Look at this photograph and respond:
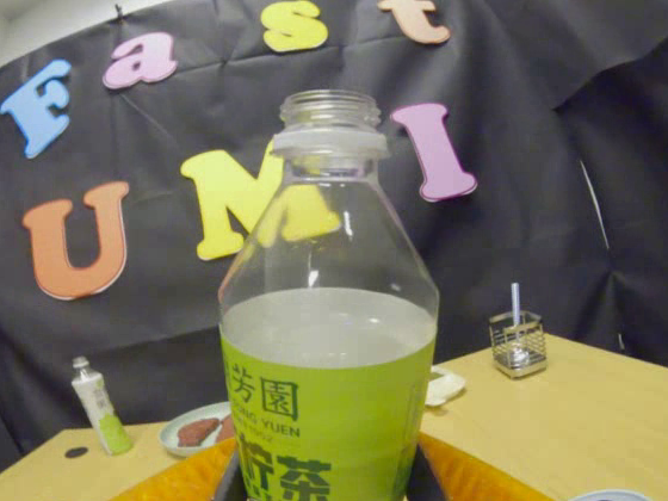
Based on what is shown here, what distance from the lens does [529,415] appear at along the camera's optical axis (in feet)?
1.32

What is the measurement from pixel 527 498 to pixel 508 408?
0.43m

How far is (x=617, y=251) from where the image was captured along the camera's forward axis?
852mm

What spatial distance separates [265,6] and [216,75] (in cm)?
34.5

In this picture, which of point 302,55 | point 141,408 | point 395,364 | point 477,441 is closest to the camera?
point 395,364

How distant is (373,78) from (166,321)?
33.75 inches

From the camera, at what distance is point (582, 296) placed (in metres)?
0.87

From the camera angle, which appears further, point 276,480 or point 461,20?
point 461,20

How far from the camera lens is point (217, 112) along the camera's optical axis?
2.896 feet

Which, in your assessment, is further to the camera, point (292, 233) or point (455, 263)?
point (455, 263)

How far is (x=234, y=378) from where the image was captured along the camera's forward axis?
10.0 centimetres

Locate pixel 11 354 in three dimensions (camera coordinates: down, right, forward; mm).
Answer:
(275, -818, 672)

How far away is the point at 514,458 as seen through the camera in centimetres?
31.9

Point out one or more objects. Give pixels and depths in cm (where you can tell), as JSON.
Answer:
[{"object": "table", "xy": [629, 443], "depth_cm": 25.5}, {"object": "plate", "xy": [172, 438], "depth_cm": 53.1}, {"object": "wire holder", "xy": [518, 341]}, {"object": "orange coaster", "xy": [165, 496], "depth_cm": 8.6}, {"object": "bottle", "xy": [329, 348], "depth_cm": 9.1}, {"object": "small tube", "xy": [101, 404], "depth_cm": 51.4}]

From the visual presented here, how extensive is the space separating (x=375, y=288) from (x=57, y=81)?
1.30 metres

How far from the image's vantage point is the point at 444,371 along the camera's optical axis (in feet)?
2.01

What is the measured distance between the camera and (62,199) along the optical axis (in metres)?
0.81

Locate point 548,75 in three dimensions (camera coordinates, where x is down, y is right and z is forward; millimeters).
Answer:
(-613, 627, 891)
